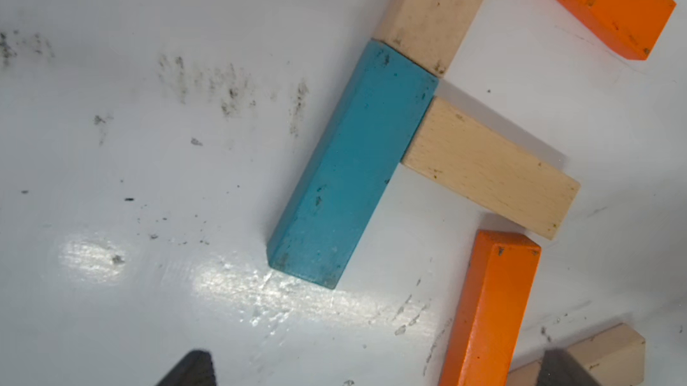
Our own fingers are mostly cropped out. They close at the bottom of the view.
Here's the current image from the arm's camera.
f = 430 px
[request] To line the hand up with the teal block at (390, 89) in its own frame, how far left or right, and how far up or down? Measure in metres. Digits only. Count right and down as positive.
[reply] 0.005, -0.029
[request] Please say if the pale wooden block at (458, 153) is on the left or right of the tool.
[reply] right
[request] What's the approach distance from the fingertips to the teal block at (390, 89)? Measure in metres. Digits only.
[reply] 0.089
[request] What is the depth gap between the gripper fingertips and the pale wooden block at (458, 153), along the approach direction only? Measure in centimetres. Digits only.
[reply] 9.3
